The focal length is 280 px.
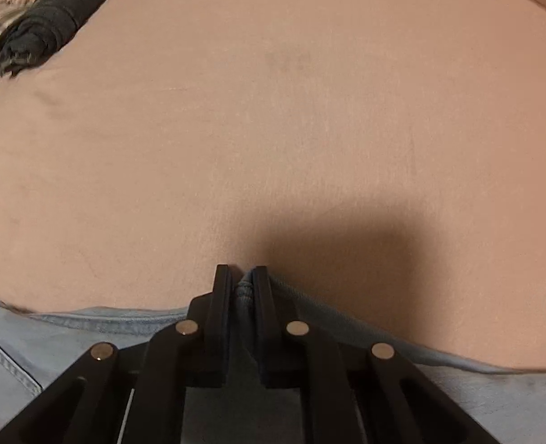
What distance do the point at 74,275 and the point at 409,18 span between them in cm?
27.4

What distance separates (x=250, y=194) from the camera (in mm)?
122

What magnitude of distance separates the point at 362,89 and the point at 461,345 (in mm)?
132

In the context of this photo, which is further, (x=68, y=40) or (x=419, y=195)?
(x=68, y=40)

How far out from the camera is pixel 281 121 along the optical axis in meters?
0.13

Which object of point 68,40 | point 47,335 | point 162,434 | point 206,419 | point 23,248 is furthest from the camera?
point 68,40

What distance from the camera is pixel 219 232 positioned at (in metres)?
0.12

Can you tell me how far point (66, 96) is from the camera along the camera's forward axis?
0.598 feet

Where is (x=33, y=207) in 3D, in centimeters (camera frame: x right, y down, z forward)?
(-17.4, -0.7, 14.6)

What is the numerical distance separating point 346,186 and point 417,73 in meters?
0.09

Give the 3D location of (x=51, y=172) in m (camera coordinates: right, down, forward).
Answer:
(-0.162, -0.035, 0.153)

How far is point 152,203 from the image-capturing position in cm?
12.9

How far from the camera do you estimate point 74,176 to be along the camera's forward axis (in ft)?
0.48

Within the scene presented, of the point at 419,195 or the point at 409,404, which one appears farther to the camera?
the point at 419,195

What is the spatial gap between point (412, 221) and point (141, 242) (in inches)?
4.89

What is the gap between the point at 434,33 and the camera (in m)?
0.13

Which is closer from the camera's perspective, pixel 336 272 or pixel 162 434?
pixel 162 434

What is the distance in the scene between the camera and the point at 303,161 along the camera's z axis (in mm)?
122

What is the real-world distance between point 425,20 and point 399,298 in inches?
7.38

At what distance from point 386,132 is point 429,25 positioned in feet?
0.37

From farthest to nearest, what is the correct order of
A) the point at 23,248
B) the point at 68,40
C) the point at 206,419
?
the point at 68,40
the point at 23,248
the point at 206,419

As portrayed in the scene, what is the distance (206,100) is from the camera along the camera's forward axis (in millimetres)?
144

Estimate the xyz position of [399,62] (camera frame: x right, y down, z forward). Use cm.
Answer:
(7.6, -9.0, 13.0)
